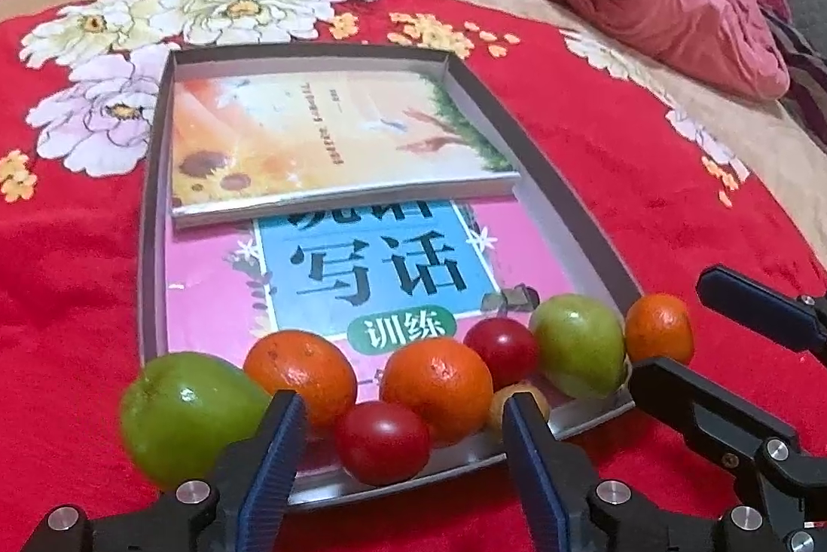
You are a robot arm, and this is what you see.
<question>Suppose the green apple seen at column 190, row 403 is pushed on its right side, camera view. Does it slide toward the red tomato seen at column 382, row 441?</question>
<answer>No</answer>
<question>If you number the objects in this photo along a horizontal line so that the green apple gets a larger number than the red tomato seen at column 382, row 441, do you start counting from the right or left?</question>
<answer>Right</answer>
